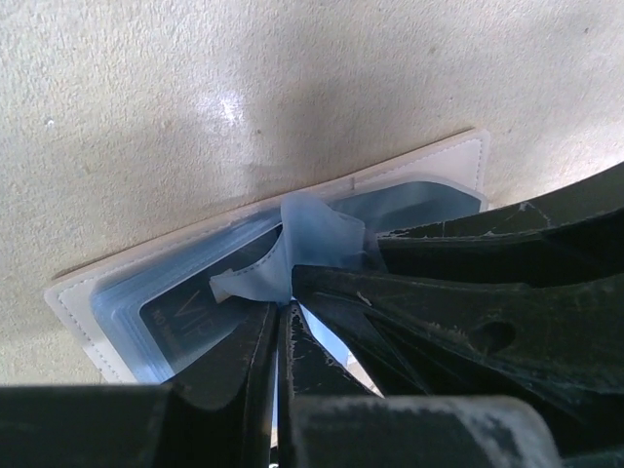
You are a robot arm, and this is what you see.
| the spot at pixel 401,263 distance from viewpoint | 13 cm |
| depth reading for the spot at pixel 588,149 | 20 cm |
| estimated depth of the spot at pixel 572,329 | 7 cm |
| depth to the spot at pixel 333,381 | 8 cm |
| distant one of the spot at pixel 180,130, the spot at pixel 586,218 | The spot at pixel 180,130 |
